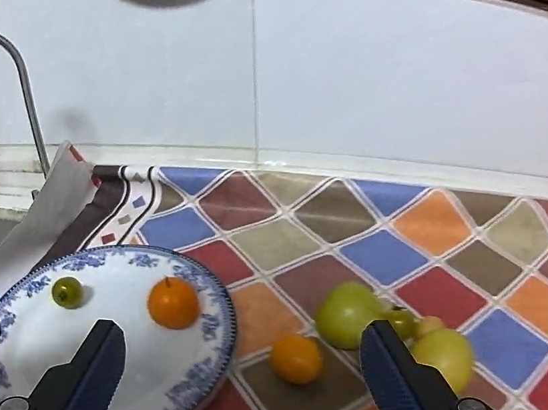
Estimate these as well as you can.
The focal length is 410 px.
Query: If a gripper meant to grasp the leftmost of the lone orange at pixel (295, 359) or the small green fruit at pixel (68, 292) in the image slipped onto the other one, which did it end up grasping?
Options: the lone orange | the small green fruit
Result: the lone orange
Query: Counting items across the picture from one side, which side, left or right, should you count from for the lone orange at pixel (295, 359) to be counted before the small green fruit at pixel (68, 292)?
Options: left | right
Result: right
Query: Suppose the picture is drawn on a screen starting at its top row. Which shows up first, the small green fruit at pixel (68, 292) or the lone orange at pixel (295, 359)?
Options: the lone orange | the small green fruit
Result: the small green fruit
